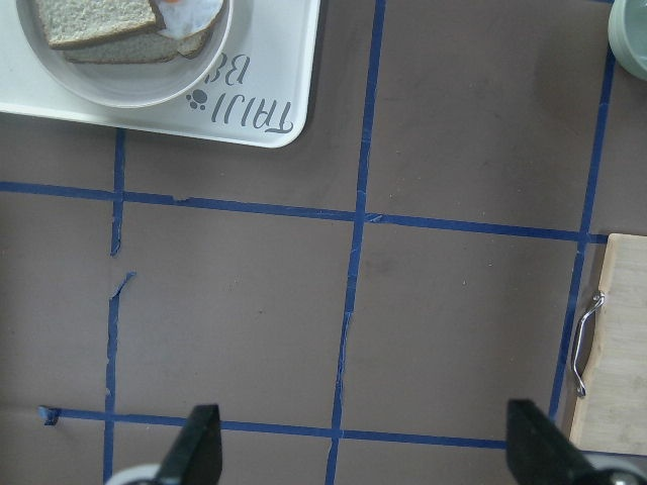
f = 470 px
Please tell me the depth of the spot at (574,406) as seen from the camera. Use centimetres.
51.5 cm
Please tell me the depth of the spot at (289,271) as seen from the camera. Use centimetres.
48.7 cm
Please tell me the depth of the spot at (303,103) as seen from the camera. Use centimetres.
45.8 cm
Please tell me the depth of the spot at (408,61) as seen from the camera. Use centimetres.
46.2 cm
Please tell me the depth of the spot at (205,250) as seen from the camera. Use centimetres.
47.9 cm
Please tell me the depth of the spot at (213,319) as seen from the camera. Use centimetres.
48.7 cm
